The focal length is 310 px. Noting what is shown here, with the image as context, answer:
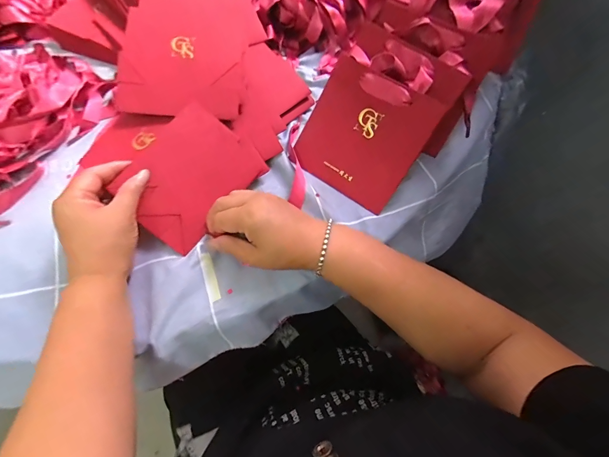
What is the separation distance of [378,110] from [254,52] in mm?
194

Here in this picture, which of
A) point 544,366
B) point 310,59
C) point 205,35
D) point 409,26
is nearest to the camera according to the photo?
point 544,366

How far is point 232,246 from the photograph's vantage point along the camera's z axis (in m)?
0.322

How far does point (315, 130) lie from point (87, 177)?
9.97 inches

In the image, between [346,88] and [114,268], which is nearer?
[114,268]

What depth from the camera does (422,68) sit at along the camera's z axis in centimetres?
34.1

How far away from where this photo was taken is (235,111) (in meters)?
0.375

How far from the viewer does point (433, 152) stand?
0.418 metres

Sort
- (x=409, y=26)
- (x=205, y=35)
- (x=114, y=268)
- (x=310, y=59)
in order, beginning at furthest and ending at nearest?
(x=310, y=59) > (x=205, y=35) > (x=409, y=26) > (x=114, y=268)

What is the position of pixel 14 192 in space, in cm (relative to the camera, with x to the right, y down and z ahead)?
(-35.0, -4.3, 37.2)

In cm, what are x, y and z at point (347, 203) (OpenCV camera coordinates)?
(5.3, -3.1, 38.6)

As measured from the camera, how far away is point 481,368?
0.903 ft

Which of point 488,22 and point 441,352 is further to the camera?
point 488,22

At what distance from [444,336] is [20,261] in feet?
1.453

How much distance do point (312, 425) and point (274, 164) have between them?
30.9 centimetres

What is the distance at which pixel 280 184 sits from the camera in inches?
15.41

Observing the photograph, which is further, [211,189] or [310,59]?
[310,59]

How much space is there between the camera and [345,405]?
34.7cm

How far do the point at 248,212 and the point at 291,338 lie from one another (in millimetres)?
313

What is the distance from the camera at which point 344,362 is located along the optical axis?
46.2cm

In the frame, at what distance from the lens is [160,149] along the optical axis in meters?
0.353

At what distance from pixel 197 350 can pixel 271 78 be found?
359 mm

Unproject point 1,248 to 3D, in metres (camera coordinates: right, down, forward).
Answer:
(-0.330, 0.022, 0.337)
